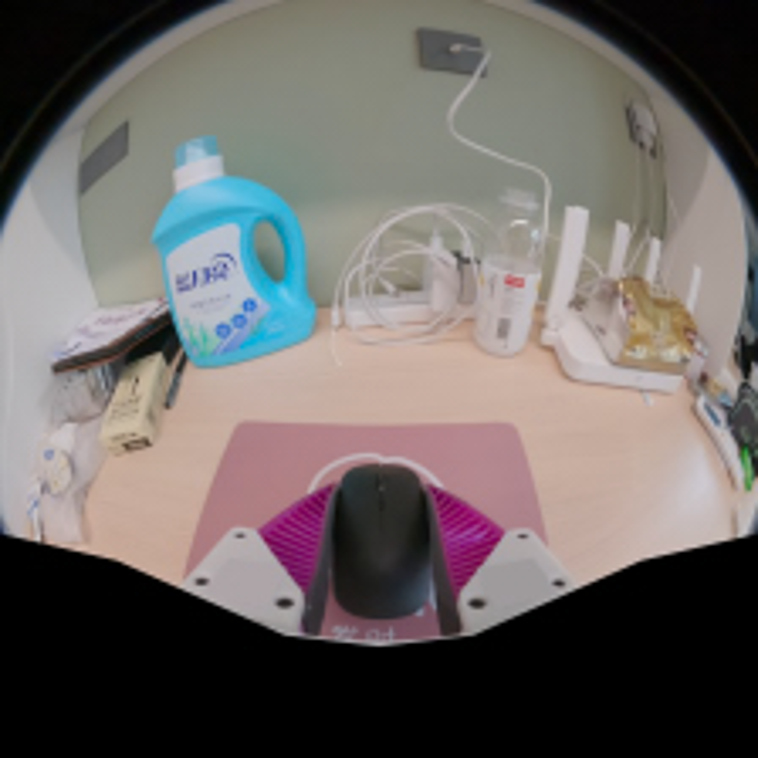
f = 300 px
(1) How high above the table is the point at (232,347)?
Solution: It's 25 mm up.
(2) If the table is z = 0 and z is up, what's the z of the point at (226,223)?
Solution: It's 168 mm up.
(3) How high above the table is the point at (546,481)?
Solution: It's 0 mm up.
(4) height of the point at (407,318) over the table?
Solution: It's 16 mm up.
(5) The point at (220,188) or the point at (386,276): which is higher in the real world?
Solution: The point at (220,188) is higher.
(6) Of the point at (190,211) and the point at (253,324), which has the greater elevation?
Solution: The point at (190,211) is higher.
